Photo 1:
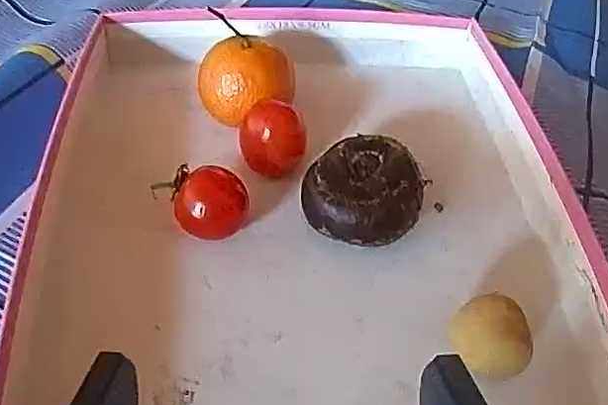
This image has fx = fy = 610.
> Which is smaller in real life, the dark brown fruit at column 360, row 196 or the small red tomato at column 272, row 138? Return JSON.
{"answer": "small red tomato"}
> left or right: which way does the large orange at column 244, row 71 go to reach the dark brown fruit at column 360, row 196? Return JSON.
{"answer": "right"}
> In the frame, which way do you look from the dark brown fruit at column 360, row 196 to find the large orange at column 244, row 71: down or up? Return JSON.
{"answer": "up"}
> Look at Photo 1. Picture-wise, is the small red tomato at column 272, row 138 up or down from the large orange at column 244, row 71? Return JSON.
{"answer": "down"}
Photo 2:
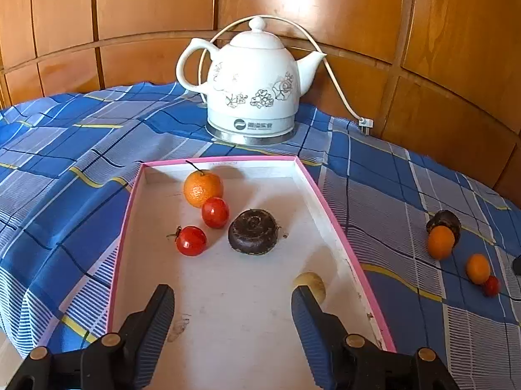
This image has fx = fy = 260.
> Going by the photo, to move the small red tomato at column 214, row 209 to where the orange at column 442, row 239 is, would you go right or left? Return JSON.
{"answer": "right"}
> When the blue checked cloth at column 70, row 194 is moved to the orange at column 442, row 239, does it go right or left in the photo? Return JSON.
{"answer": "right"}
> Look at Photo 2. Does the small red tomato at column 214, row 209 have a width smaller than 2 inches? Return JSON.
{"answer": true}
